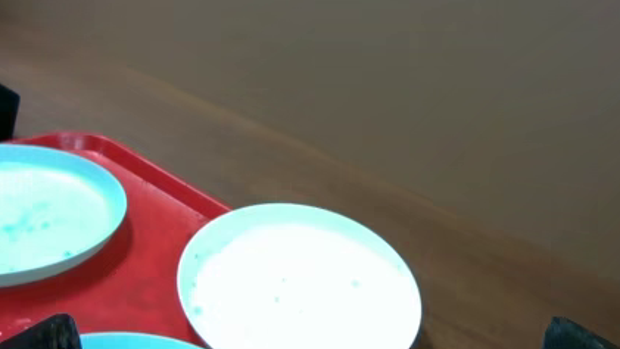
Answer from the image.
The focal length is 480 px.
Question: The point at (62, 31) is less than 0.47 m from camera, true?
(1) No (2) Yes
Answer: 1

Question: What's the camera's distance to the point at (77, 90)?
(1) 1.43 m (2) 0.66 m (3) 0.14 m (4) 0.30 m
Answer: 2

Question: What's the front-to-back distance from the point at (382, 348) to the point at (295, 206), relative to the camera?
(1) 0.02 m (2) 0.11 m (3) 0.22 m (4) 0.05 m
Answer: 2

